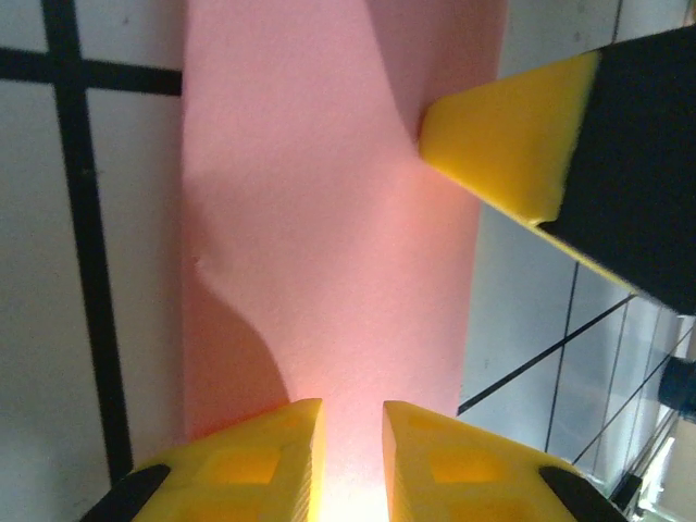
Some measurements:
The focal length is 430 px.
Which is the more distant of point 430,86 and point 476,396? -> point 476,396
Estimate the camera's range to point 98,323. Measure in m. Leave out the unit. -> 0.069
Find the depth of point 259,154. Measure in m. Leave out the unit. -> 0.081
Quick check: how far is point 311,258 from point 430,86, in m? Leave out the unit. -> 0.054
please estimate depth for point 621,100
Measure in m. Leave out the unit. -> 0.079
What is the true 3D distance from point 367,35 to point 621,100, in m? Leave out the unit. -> 0.052
